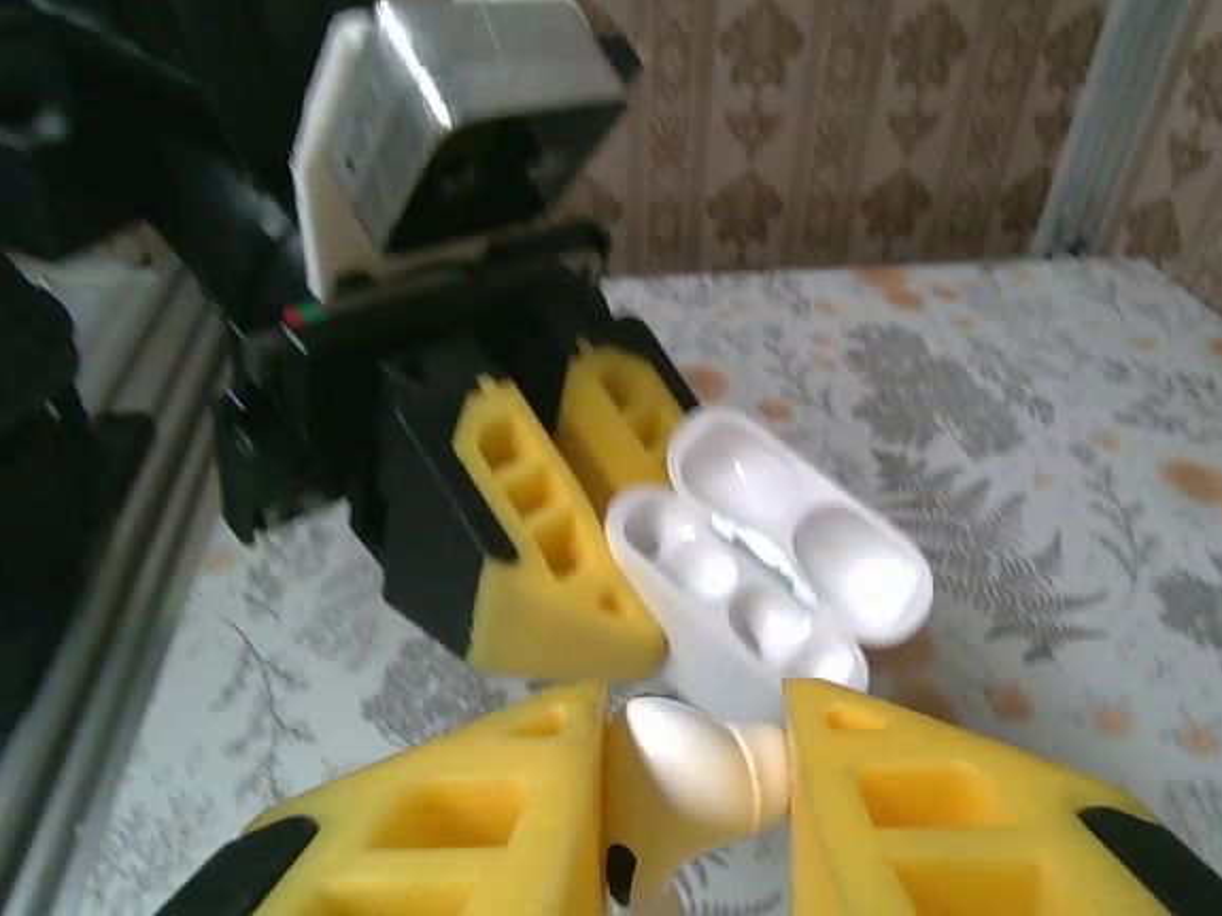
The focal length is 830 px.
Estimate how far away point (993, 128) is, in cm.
73.0
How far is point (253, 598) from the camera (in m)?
0.39
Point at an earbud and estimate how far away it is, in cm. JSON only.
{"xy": [693, 783], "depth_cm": 8.1}
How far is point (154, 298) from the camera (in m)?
0.59
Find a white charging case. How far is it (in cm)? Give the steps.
Pixel: (821, 581)
Endpoints: (647, 484), (865, 680)
Size in the image = √((865 − 647)² + (680 − 484)²) = 293 px
Actual size ≈ 5.7 cm
Depth = focal length × actual size ÷ size in the image = 830 × 5.7 ÷ 293 = 16.1 cm
